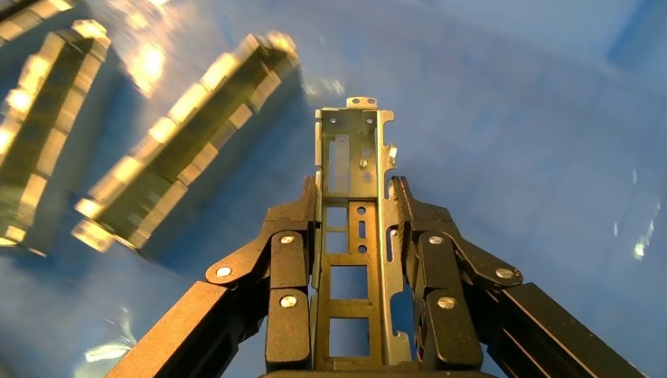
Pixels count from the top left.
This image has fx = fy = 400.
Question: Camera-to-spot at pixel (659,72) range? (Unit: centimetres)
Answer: 30.9

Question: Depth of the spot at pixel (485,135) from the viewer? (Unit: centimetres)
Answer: 29.3

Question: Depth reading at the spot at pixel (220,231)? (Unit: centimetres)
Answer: 26.9

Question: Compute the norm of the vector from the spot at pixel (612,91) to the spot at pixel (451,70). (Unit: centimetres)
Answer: 12.4

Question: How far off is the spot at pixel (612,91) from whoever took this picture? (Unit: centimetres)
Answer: 30.3

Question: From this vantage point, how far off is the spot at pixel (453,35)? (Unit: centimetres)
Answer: 33.5

